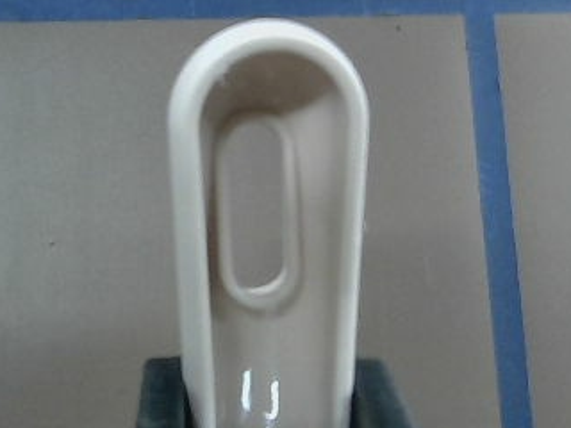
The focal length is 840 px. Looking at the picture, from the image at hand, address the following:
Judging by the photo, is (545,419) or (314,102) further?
(545,419)

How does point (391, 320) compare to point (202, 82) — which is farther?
point (391, 320)

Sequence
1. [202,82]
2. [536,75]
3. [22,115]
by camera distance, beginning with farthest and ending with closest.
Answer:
[536,75], [22,115], [202,82]

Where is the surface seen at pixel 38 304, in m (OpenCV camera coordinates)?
(-0.073, 0.027, 0.241)

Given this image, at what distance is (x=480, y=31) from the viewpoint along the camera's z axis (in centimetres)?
27.2

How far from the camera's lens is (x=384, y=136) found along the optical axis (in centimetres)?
26.3

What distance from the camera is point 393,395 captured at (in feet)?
0.465

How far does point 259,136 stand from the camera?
0.810 feet

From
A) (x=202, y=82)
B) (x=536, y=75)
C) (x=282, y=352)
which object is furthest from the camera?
(x=536, y=75)

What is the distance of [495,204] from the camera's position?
0.266m

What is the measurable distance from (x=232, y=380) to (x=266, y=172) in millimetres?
94

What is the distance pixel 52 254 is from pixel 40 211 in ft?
0.044

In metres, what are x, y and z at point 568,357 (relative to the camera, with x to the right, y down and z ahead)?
(0.086, 0.044, 0.264)

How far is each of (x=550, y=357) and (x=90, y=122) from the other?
15.7 centimetres

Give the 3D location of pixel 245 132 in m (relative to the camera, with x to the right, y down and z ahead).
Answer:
(-0.012, -0.024, 0.246)

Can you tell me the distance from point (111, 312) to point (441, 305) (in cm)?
10.0

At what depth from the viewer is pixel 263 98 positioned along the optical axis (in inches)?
6.06

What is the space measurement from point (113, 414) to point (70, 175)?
72mm

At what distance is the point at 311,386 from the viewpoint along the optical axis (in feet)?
0.542

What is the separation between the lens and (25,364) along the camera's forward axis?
0.238m

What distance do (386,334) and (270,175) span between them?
0.194ft

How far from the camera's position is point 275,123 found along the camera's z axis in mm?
161

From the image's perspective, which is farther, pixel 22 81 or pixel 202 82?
pixel 22 81
